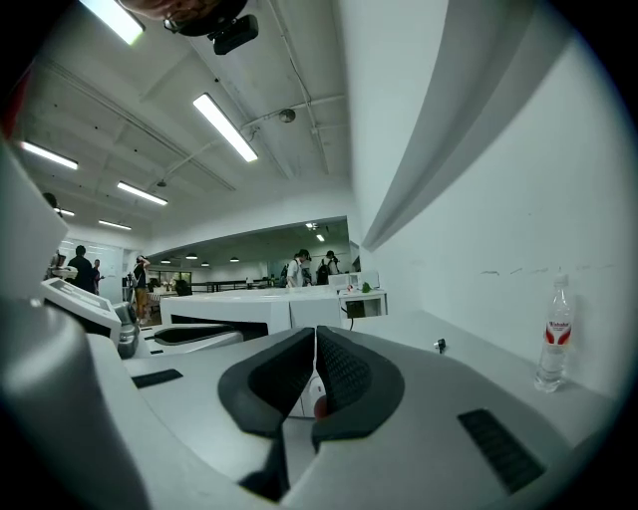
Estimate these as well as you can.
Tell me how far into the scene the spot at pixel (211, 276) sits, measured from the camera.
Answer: About 14.4 feet.
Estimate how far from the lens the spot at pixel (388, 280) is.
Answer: About 5.3 feet.
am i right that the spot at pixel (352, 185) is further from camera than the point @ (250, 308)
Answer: Yes.
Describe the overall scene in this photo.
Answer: This is a wide-angle view of a bright indoor space with white walls, white desks and long ceiling lights. A gripper with dark jaws fills the foreground, and a clear plastic bottle stands to the right. Several people are standing in the background.
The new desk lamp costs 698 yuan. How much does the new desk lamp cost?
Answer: 698 yuan
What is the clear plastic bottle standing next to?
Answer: The bottle is standing next to the white wall on the right.
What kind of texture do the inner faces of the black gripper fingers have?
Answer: They have a fine, dotted or grid-like textured surface.
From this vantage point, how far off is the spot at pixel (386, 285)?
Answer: About 5.6 feet.
